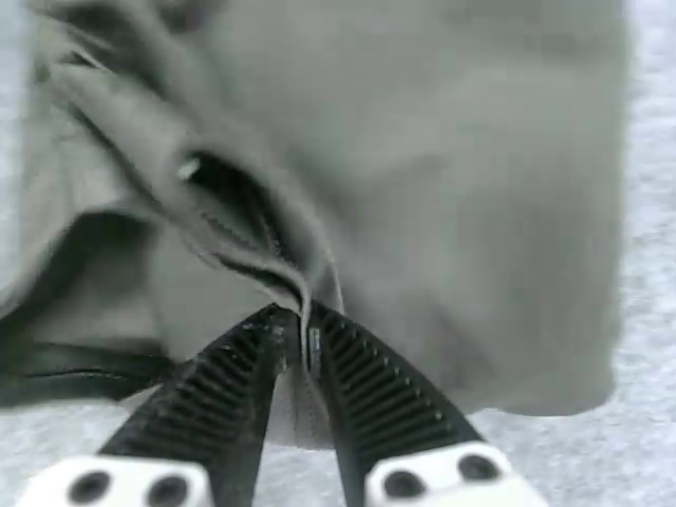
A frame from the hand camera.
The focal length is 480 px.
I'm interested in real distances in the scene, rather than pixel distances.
**Question:** How distant is pixel (177, 240) from pixel (464, 247)?
**Answer:** 0.083 m

**Question:** Report the depth value at pixel (464, 247).
**Answer:** 0.139 m

**Question:** What's the depth of pixel (334, 287) in this frame?
**Answer:** 0.140 m

**Question:** Camera distance of pixel (177, 240)?
**Answer:** 0.138 m

